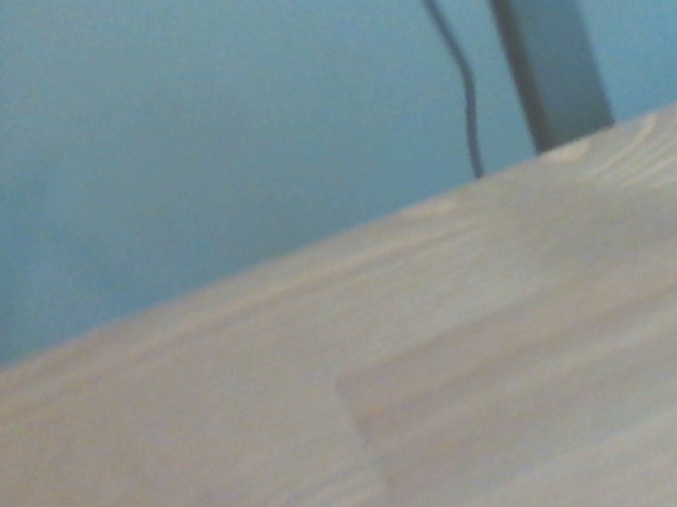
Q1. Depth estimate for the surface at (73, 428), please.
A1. 348 mm

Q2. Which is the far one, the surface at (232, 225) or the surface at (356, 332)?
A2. the surface at (232, 225)

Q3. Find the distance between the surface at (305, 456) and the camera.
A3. 343 mm

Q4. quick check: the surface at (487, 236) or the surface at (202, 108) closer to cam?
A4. the surface at (487, 236)

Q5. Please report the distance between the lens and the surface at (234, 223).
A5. 927 mm

